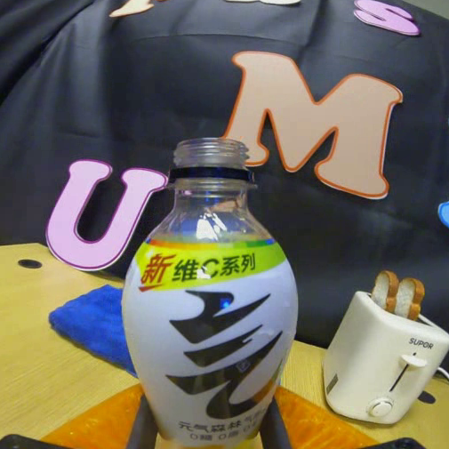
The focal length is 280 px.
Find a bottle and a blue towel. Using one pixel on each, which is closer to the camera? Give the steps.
Bottle: pixel (209, 298), depth ≈ 8.3 cm
Blue towel: pixel (87, 322), depth ≈ 37.0 cm
Compare the depths: 8.3 < 37.0
Closer to the camera: bottle
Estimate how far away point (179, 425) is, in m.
0.101
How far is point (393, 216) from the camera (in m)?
0.518
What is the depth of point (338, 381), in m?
0.334
